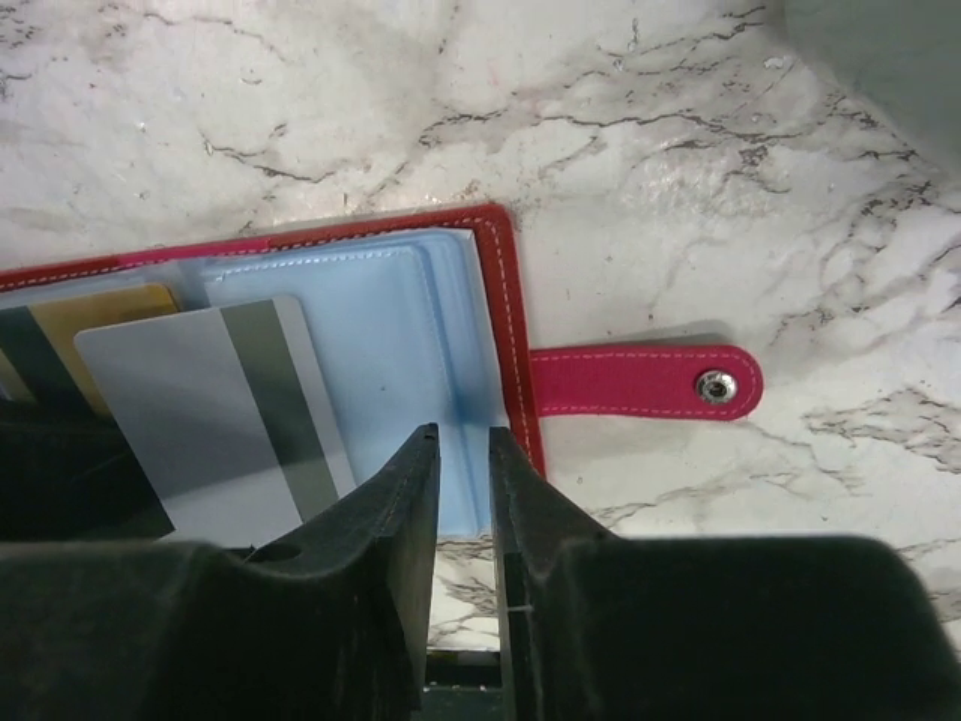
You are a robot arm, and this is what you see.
### If this photo were flipped top-to-bottom, on which side would the striped card at (212,407) appear, right or left?
left

### Fill the blank with left or right so the sentence is correct for the camera view: 'The gripper is not to the ___ of the striped card at (212,407).'
left

